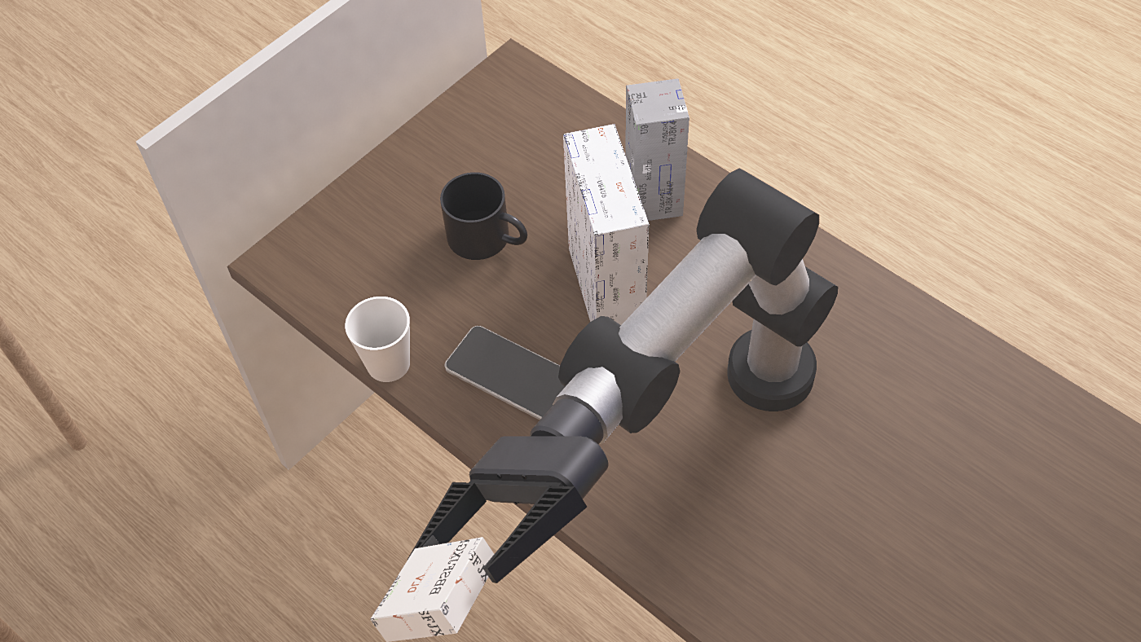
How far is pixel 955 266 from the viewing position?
2.501 m

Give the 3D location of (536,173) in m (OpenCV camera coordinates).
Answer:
(-0.047, -0.205, 1.809)

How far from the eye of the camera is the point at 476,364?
1626mm

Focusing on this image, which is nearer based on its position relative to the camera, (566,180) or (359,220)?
(566,180)

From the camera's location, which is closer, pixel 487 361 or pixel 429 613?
pixel 429 613

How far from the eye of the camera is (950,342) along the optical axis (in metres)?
1.633

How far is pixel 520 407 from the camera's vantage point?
1591mm

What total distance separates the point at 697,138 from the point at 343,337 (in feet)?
4.078

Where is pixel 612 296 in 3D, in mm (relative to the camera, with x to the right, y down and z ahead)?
(50, -30, 1566)

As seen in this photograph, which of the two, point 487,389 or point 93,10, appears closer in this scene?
point 487,389

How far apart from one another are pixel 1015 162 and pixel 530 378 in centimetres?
145.4

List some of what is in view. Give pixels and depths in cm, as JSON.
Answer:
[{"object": "box", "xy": [605, 224], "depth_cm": 146.8}, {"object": "mug", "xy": [477, 204], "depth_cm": 176.0}]

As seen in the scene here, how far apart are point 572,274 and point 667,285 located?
46.3 centimetres

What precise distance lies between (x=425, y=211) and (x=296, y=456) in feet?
2.307

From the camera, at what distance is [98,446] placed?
2337mm

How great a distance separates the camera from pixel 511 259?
1727 millimetres

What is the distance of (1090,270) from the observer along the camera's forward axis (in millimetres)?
2488

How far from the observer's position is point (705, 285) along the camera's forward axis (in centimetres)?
124.1
